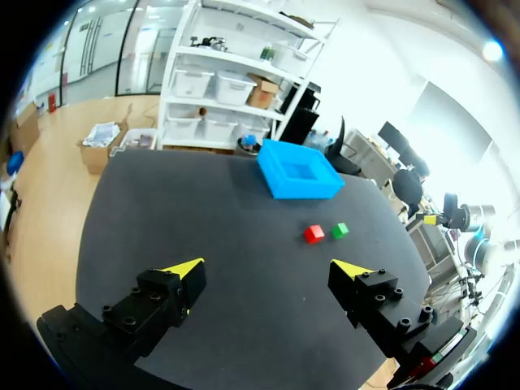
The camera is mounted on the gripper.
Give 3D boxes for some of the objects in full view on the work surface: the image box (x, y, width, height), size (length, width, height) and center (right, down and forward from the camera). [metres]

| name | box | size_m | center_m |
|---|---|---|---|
| red cube | [304, 225, 21, 19] | [0.035, 0.028, 0.029] | [0.120, 0.091, 0.367] |

